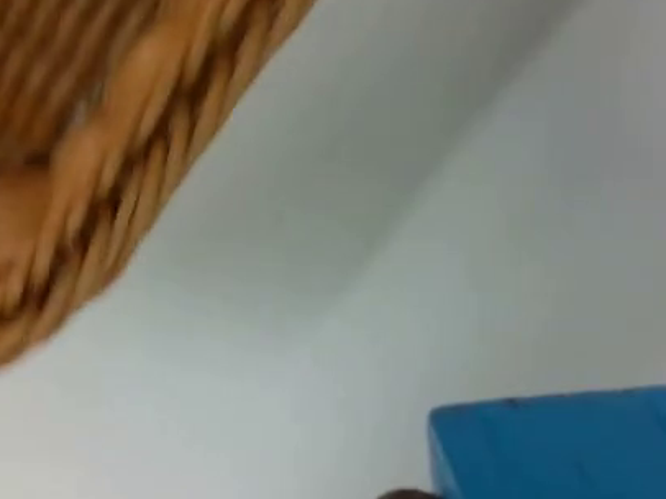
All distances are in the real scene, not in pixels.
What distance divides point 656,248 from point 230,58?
12.7cm

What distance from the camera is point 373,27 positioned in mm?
241

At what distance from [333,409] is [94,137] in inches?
3.91

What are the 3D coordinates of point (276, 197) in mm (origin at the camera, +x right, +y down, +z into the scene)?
(-14, -13, 244)

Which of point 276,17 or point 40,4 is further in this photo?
point 40,4

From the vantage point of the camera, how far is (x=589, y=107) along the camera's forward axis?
0.25 meters

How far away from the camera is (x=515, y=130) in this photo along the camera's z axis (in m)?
0.25

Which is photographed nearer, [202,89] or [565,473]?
[565,473]

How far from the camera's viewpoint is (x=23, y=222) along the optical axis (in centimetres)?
19.3

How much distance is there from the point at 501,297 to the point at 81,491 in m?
0.12

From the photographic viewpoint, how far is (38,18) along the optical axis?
22.2 cm

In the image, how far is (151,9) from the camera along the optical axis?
0.22 meters

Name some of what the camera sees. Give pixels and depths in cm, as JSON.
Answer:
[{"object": "basket", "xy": [56, 87], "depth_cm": 22.5}]

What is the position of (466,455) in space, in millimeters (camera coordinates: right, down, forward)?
(15, 23, 110)

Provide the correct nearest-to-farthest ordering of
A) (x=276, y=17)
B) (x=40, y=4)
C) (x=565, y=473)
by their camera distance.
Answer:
(x=565, y=473)
(x=276, y=17)
(x=40, y=4)

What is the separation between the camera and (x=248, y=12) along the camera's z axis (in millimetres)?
177

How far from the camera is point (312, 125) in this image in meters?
0.24
